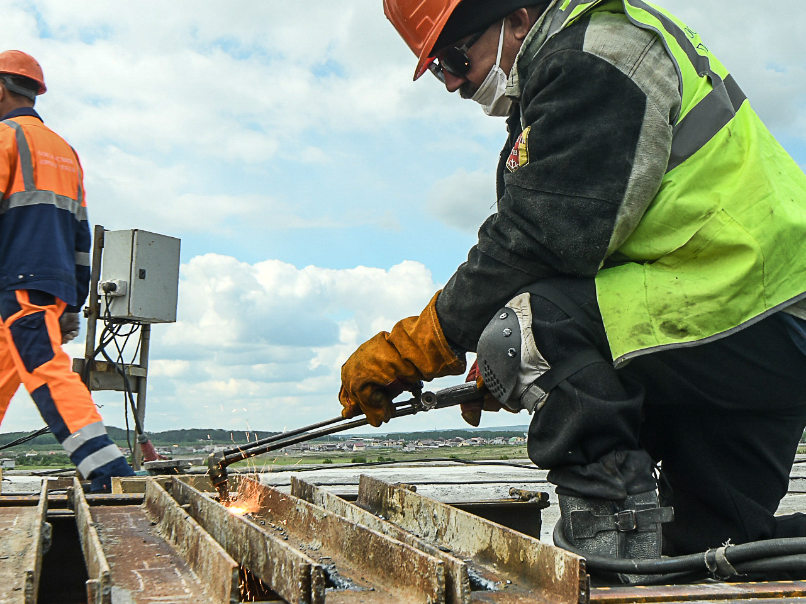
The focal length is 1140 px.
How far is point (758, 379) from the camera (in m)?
1.90
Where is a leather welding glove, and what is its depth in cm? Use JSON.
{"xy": [397, 363], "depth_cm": 213.6}
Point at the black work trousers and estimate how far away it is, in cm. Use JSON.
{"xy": [677, 421], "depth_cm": 202.6}
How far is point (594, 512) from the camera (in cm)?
182.1
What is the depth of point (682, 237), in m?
1.84
